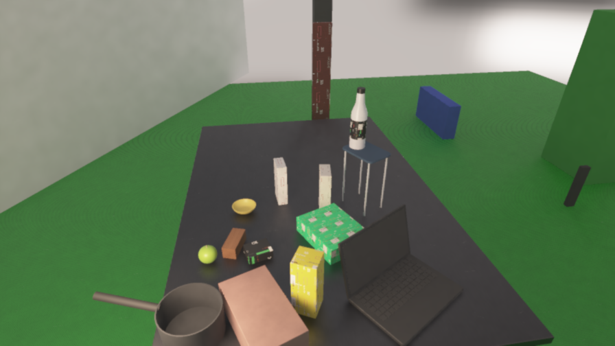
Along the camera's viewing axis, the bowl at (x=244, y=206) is 1496 mm out.
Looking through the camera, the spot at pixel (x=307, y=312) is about 1028 mm away.
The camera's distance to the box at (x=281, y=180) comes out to 1455 mm.
